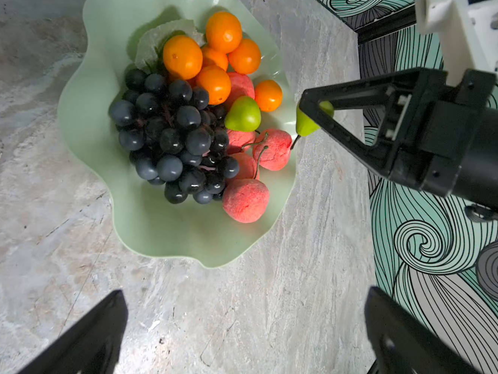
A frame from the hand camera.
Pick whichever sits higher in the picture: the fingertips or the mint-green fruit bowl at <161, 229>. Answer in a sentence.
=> In the picture, the mint-green fruit bowl at <161, 229> appears higher than the fingertips.
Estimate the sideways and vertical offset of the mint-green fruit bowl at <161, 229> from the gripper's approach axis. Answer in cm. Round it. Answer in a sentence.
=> The sideways and vertical offset from the gripper's axis to the mint-green fruit bowl at <161, 229> is 6 cm to the left and 4 cm down.
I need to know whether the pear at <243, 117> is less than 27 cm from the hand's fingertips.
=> yes
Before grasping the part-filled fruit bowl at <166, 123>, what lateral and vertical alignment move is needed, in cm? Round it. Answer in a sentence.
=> To aim the arm at the part-filled fruit bowl at <166, 123>, jog it 6 cm to the left and 2 cm up.
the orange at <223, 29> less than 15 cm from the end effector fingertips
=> no
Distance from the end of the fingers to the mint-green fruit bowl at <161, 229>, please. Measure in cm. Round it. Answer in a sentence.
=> The mint-green fruit bowl at <161, 229> is located 11 cm from the end effector's fingertips.
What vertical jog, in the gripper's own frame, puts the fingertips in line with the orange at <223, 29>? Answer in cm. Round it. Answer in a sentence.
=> The TCP, moving up or down in the gripper's frame to center on the orange at <223, 29>, needs to go 8 cm up.
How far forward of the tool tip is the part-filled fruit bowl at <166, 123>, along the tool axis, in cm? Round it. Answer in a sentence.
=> Measured along the approach axis, the fingertips are short of the part-filled fruit bowl at <166, 123> by 12 cm.
